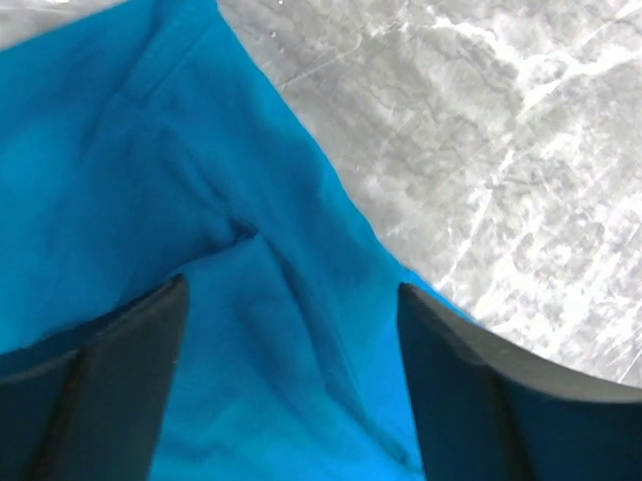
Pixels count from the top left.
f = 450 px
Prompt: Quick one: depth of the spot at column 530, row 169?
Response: From the lens, the spot at column 530, row 169 is about 223mm away.

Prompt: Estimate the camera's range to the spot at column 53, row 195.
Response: The distance from the camera to the spot at column 53, row 195 comes out to 136mm.

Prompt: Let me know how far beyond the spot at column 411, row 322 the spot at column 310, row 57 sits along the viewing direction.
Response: With the spot at column 411, row 322 set to zero depth, the spot at column 310, row 57 sits at 26mm.

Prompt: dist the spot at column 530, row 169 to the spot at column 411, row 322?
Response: The Euclidean distance from the spot at column 530, row 169 to the spot at column 411, row 322 measures 134mm.

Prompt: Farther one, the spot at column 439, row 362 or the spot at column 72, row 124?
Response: Depth comparison of the spot at column 439, row 362 and the spot at column 72, row 124: the farther is the spot at column 72, row 124.

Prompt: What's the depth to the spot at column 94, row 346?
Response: Measured from the camera, the spot at column 94, row 346 is 87mm away.

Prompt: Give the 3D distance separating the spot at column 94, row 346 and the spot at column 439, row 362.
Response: Between the spot at column 94, row 346 and the spot at column 439, row 362, the distance is 73mm.

